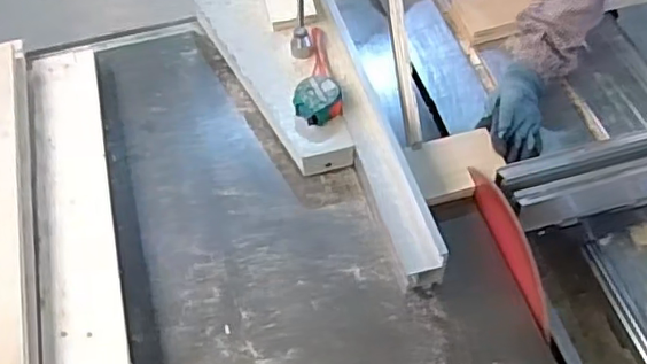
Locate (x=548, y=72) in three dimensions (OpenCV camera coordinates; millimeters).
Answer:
(336, -162, 999)

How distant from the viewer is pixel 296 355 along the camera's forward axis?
783 mm

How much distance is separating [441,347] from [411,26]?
1.818 feet

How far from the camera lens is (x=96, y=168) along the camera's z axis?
905mm

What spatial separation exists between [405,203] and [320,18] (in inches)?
14.06

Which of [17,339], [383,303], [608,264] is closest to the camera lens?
[17,339]

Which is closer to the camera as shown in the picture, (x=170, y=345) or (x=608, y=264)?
(x=170, y=345)

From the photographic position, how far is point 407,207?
2.746 ft

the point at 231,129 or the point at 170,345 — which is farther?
the point at 231,129

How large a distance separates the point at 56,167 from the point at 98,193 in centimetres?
6.9

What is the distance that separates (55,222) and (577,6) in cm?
76.6

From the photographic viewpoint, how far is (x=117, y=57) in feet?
3.482

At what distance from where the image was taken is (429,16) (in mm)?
1129

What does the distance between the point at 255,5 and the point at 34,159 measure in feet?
1.306

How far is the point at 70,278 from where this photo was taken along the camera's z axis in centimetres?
80.6

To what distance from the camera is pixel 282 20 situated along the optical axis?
1.021 m

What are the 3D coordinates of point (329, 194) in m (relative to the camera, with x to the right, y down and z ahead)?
(0.010, 0.017, 0.920)

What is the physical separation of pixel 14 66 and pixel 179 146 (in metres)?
0.257

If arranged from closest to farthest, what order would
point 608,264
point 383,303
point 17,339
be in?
point 17,339 < point 383,303 < point 608,264

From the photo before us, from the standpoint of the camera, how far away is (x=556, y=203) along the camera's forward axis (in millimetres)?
1016

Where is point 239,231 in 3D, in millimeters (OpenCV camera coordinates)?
(-107, 63, 881)

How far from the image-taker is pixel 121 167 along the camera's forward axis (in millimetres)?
946
